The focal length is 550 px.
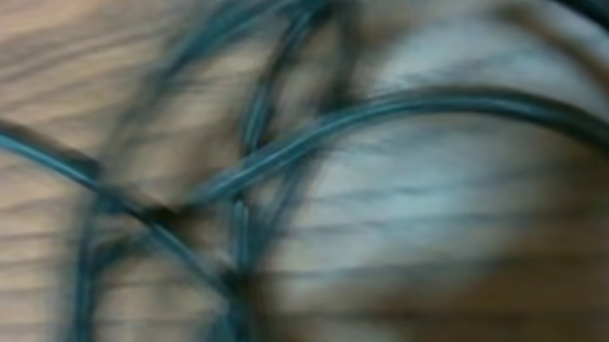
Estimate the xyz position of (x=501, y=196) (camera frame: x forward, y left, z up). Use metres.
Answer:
(0.102, -0.037, -0.005)

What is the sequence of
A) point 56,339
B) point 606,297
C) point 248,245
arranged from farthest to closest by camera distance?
point 56,339 > point 248,245 > point 606,297

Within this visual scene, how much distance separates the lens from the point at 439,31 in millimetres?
105

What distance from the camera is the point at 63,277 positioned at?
13.9cm

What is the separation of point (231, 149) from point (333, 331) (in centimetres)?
4.5

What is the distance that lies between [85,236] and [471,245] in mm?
92

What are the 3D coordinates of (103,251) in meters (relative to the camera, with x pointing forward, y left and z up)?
(0.134, 0.049, -0.020)

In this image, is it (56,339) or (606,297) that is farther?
(56,339)

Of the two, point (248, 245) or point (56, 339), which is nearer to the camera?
point (248, 245)

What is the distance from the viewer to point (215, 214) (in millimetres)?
123

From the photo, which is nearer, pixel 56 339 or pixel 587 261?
pixel 587 261

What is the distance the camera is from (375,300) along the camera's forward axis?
4.39 inches

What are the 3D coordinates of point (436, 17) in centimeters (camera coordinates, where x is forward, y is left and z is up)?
(10.5, -2.5, 2.9)

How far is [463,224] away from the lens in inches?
4.13

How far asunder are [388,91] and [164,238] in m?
0.061

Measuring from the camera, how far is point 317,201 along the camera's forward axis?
0.376 ft

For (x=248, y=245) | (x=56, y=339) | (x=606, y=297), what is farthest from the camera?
(x=56, y=339)

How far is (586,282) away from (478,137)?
0.108 feet

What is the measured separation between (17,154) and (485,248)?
0.382ft

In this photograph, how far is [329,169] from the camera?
11.3cm

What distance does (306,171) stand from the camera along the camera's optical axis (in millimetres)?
115

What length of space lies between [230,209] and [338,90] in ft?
0.116

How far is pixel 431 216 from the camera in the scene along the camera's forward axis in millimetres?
107
